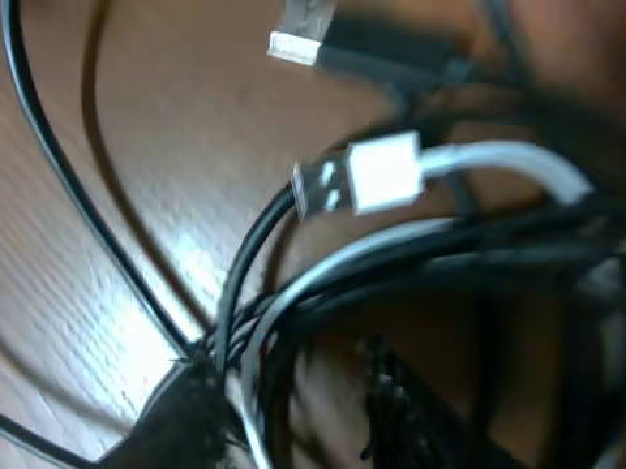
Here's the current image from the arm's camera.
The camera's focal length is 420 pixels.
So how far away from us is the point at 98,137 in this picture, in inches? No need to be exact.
approx. 5 inches

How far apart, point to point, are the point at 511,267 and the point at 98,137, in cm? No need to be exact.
approx. 12 centimetres

